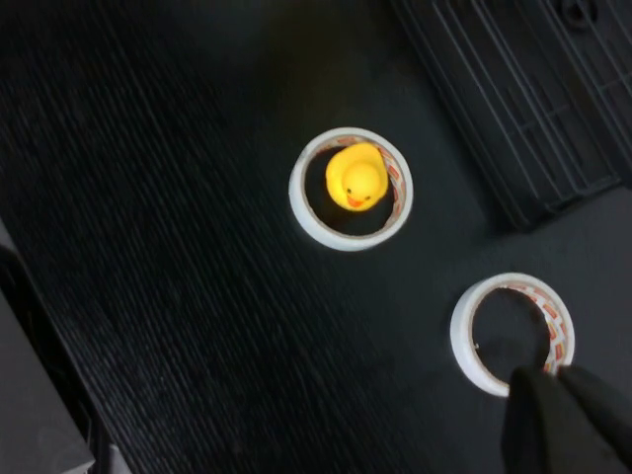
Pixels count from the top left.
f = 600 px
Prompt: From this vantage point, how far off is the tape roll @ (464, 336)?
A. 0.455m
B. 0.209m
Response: A

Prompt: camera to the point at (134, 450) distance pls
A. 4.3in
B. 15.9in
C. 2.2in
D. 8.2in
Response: B

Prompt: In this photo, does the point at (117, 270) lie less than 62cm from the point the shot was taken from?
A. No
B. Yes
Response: B

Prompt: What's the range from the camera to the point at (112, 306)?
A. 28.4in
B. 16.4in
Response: B

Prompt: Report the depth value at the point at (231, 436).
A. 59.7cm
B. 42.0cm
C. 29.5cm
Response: B

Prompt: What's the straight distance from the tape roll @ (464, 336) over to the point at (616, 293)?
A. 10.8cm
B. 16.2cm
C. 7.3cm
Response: B

